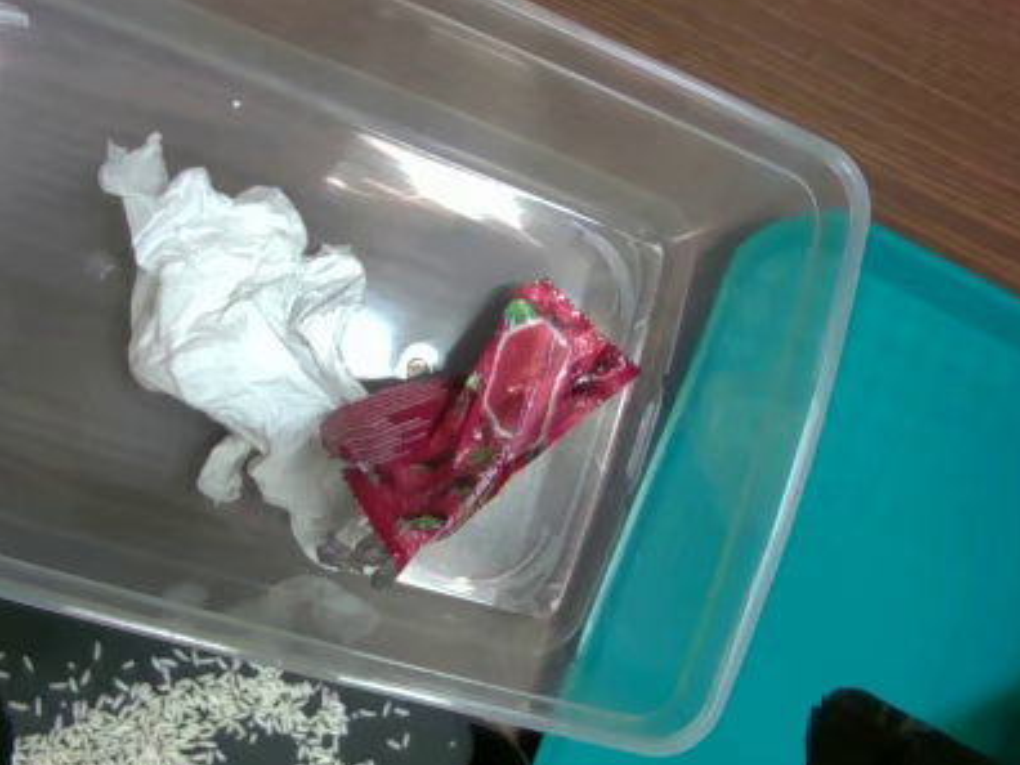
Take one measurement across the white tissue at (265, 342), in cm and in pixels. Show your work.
True span ≈ 7.1 cm
Endpoints: (130, 364), (343, 330)
Apparent span = √((343 - 130)² + (364 - 330)²) = 216 px
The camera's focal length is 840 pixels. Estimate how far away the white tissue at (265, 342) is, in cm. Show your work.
Depth = focal length × true span / apparent span = 840 × 7.1 / 216 = 27.6 cm
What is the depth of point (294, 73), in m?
0.302
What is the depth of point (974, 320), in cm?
37.3
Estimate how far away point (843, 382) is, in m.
0.363
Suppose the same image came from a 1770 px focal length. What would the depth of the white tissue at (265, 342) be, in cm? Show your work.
Depth = focal length × true span / apparent span = 1770 × 7.1 / 216 = 58.2 cm
